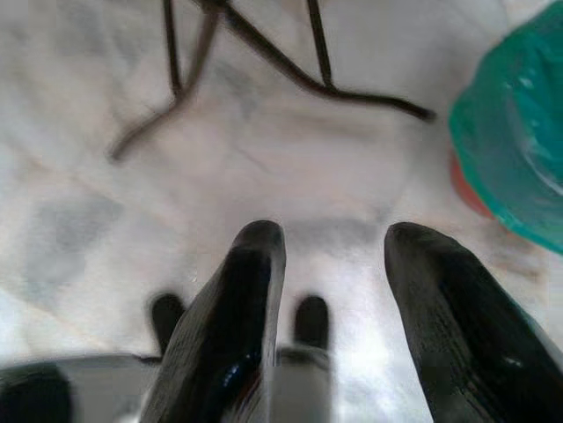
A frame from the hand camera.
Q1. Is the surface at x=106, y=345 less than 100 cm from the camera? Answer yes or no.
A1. Yes

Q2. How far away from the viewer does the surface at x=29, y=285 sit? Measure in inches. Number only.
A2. 28.3

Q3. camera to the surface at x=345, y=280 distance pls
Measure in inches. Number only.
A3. 26.4

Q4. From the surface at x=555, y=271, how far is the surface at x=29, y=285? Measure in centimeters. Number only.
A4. 102.4

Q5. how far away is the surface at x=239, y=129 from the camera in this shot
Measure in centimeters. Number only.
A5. 74.0

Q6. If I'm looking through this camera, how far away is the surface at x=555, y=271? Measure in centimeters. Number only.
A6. 66.1

